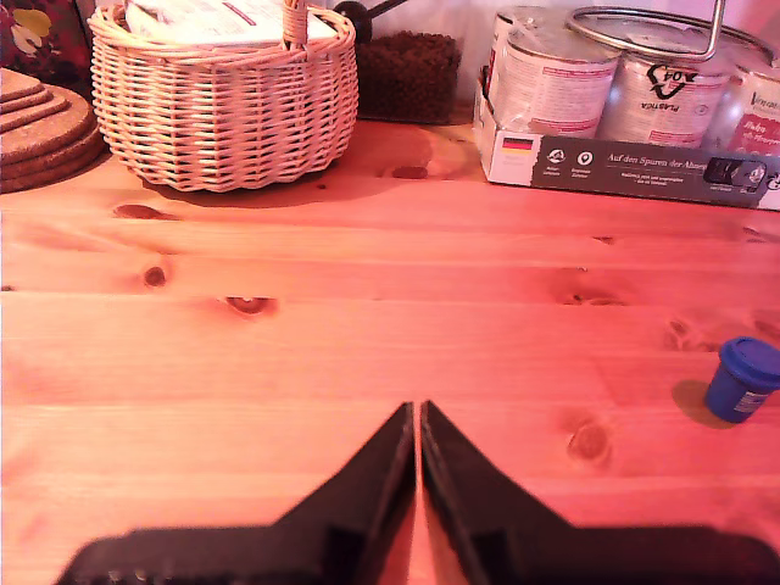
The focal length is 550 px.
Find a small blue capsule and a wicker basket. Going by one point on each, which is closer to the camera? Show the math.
Small blue capsule: pixel (740, 379), depth ≈ 28.0 cm
Wicker basket: pixel (226, 102), depth ≈ 37.3 cm
Compare the depths: 28.0 < 37.3
Closer to the camera: small blue capsule
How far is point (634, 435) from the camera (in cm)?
29.2
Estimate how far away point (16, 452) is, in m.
0.245
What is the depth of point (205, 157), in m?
0.392
